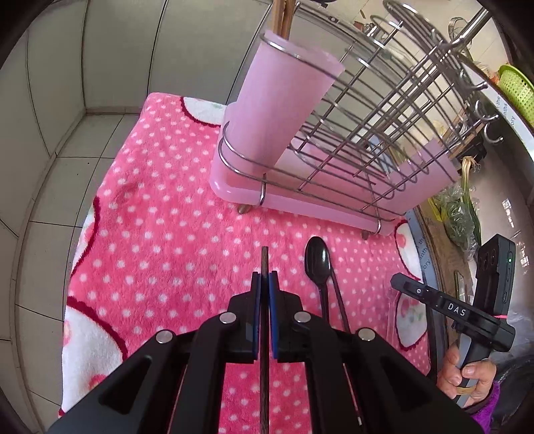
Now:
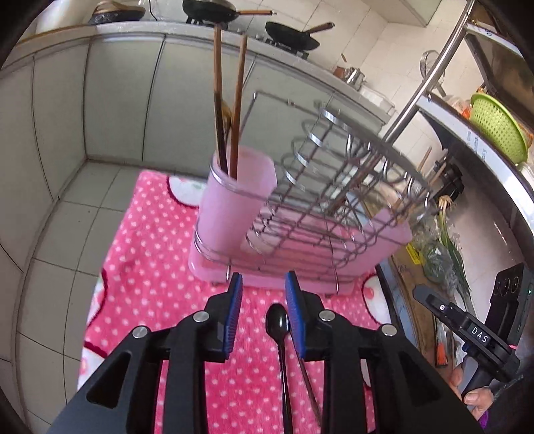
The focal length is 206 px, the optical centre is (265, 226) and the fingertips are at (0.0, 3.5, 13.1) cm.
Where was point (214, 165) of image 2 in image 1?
[270, 36]
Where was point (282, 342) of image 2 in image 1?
[325, 286]
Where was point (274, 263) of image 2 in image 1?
[313, 189]
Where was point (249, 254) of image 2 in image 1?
[286, 172]
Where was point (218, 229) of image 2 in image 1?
[261, 125]
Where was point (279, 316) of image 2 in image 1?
[320, 252]
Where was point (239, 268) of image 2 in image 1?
[275, 187]
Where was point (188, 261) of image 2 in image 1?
[209, 180]
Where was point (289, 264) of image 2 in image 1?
[328, 193]
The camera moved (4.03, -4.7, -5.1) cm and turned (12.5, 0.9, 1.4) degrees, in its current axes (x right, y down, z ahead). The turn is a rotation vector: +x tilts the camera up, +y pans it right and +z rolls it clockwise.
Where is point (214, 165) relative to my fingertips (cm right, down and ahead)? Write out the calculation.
Match in image 1: (270, 36)
Lens distortion: too large to triangulate
Estimated depth ≈ 16.1 cm
Right of the camera ≈ -4.1 cm
Down from the camera ≈ -5.0 cm
From the fingertips = (right, down, depth) - fingertips = (-4.1, -5.0, 16.1) - (0.0, 3.5, 13.1) = (-4.1, -8.5, 3.0) cm
If I closed now, would that point be between the fingertips? no
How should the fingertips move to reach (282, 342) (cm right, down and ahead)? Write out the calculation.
Match in image 1: (325, 286)
Lens distortion: large, but it mostly cancels out here
Without the rotation = (325, 286) rotated by (-12.5, -0.9, -1.4) degrees = (329, 337)
Disparity in x = 329 - 282 = 47 px
Pixels from centre = 329 - 265 = 64 px
Depth = (focal length * move right - pixels from centre * move ahead) / disparity = (206 * 4.03 - 64 * (-5.1)) / 47 = (830.18 - (-326.4)) / 47 = 1156.58 / 47 = 24.6 cm
Right of the camera ≈ 2.4 cm
Down from the camera ≈ 15.6 cm
From the fingertips = (right, down, depth) - fingertips = (2.4, 15.6, 24.6) - (0.0, 3.5, 13.1) = (2.4, 12.1, 11.5) cm
If I closed now, would that point be between the fingertips? no
